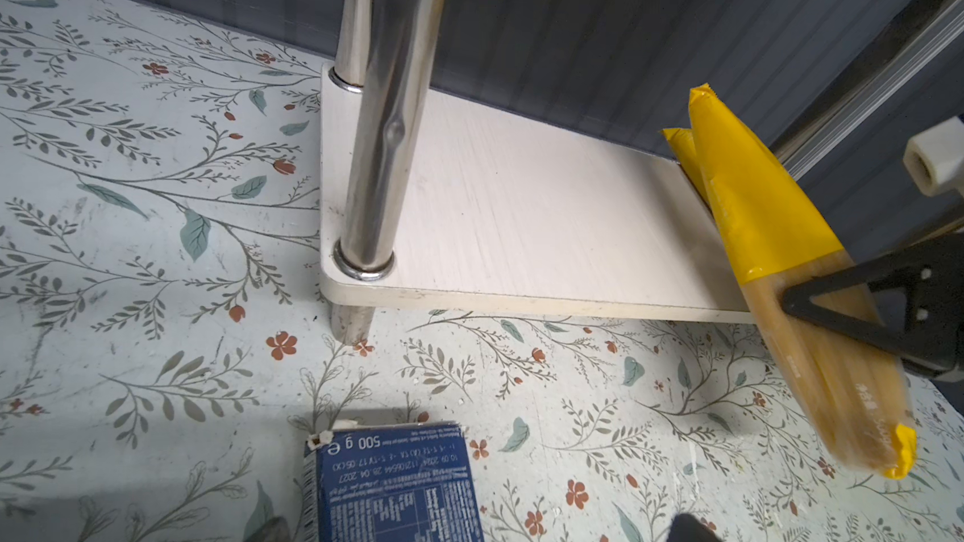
1. Is the claim 'the long yellow bag @ 848,383 is not on the left side of the photo' correct?
yes
2. If one sentence says the long yellow bag @ 848,383 is not left of centre and another says the long yellow bag @ 848,383 is not right of centre, which sentence is wrong, the first or the second?
the second
